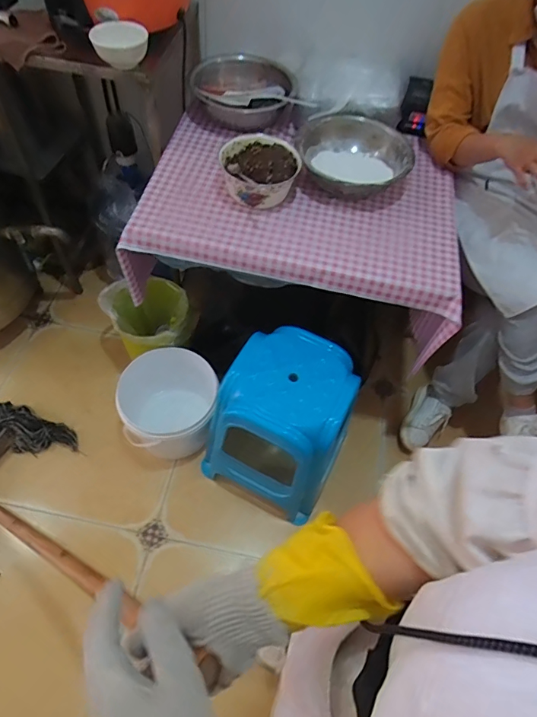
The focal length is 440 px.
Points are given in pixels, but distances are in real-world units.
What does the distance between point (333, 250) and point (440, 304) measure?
24.9 cm

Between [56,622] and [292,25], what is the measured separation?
5.890ft

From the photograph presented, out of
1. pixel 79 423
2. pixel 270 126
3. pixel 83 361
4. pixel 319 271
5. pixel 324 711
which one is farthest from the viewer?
pixel 83 361

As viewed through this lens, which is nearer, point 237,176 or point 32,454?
point 237,176

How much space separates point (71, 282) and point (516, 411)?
1.51 meters

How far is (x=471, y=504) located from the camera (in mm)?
287

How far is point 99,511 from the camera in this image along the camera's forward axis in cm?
127.3

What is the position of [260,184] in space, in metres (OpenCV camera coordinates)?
(-0.016, -0.350, 0.890)

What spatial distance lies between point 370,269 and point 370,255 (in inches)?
1.57

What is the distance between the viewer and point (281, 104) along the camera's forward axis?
1116mm

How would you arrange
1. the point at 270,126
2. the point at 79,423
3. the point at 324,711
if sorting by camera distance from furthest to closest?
1. the point at 79,423
2. the point at 270,126
3. the point at 324,711

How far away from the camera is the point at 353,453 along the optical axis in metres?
1.38

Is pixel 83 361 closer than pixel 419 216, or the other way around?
pixel 419 216

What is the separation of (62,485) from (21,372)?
0.43 metres

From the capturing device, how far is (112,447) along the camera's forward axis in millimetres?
1314

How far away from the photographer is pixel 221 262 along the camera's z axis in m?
0.94

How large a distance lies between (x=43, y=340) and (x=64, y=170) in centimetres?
61.7

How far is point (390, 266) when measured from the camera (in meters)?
0.93

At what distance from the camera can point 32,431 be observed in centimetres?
130.3

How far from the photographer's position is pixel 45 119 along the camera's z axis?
4.574ft

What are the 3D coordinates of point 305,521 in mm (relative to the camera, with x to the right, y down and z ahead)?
(104, 458, 1247)

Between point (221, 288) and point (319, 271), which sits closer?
point (319, 271)

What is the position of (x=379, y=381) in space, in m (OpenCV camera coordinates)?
(0.389, 0.081, 1.543)
